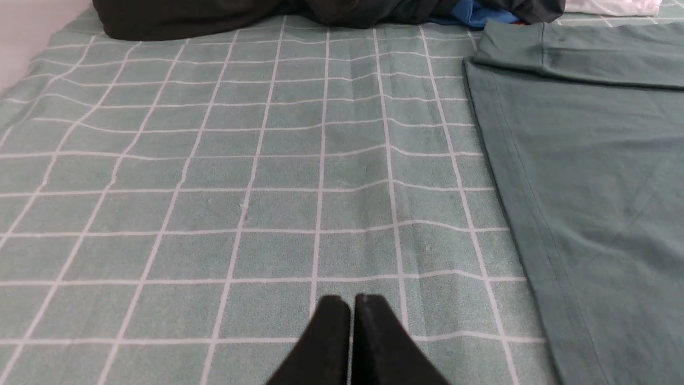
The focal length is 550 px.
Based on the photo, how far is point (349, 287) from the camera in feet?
0.967

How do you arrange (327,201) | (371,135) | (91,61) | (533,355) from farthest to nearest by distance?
(91,61)
(371,135)
(327,201)
(533,355)

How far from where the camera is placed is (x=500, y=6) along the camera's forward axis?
548mm

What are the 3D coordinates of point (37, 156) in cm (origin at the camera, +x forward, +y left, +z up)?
(39.8, 22.0, 2.6)

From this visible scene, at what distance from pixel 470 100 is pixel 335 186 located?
0.514ft

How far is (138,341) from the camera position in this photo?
0.893 ft

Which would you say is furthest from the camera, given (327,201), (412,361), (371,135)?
(371,135)

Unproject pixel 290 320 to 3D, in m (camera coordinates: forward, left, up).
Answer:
(0.279, 0.026, -0.065)

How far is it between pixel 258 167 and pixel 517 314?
198mm

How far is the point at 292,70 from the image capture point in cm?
50.3

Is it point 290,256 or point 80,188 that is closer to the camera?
point 290,256

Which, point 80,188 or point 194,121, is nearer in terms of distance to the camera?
point 80,188

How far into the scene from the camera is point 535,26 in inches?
21.04

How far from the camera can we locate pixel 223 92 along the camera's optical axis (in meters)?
0.474

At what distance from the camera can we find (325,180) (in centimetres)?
37.0

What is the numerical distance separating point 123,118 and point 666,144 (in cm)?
40.8

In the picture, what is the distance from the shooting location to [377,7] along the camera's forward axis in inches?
21.61

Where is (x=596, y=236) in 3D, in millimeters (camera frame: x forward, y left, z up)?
(320, -148, -26)

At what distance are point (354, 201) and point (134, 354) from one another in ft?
0.514

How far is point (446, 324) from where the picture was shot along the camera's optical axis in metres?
0.273

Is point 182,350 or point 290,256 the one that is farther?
point 290,256

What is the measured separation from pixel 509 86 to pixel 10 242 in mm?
383

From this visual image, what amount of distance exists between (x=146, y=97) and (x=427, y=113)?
23.7 cm
